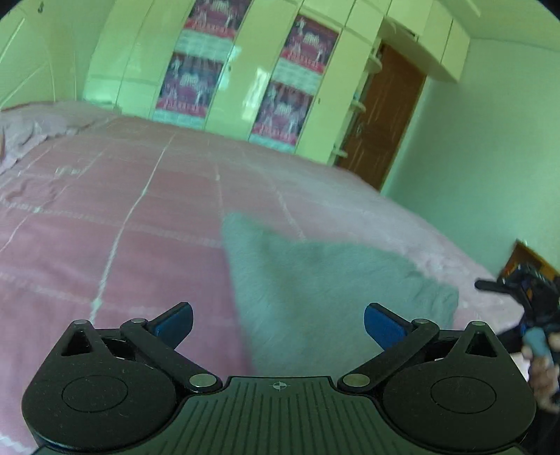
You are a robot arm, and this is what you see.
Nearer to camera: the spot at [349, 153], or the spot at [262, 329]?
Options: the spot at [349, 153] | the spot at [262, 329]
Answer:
the spot at [262, 329]
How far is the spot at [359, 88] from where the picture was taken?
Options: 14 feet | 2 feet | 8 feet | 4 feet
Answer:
8 feet
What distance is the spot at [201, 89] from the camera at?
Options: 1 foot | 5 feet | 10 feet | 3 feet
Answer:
5 feet
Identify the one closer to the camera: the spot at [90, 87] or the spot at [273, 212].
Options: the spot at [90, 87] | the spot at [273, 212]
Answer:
the spot at [273, 212]
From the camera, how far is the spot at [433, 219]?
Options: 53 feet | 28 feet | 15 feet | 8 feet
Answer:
8 feet
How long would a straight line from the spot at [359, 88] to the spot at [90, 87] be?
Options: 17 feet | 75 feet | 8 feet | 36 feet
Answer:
8 feet
